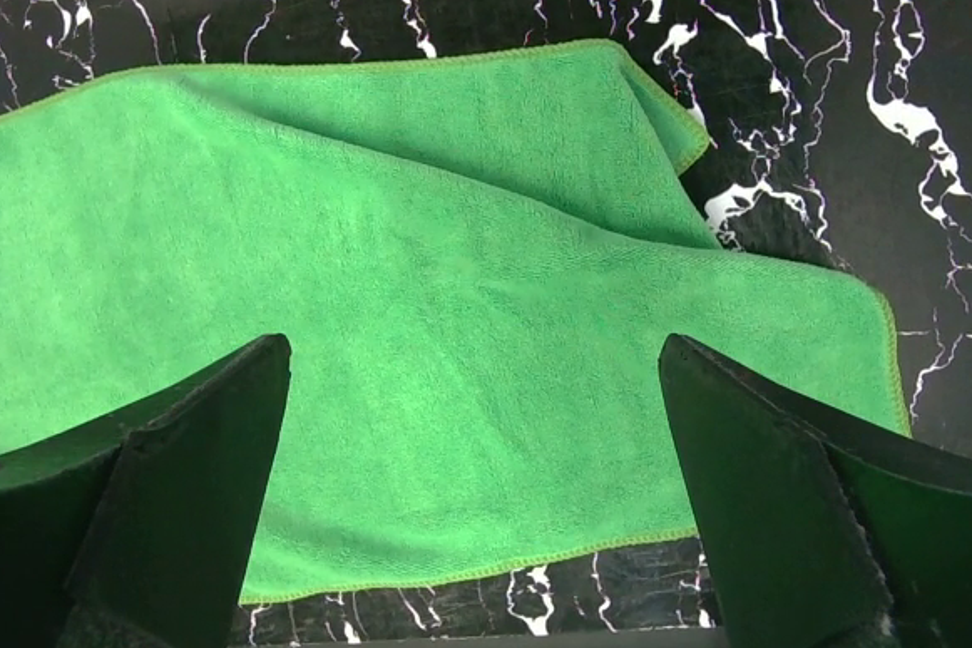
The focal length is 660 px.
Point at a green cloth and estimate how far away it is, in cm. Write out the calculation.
Position in the image: (470, 238)
Endpoints: (399, 62), (430, 583)
Apparent size = √((430 - 399)² + (583 - 62)²) = 522 px
True size ≈ 26.9 cm
Distance from the camera = focal length · true size / apparent size = 660 · 26.9 / 522 = 34.0 cm
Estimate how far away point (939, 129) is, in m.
0.279
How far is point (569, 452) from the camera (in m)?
0.325
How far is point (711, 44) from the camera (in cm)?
29.0
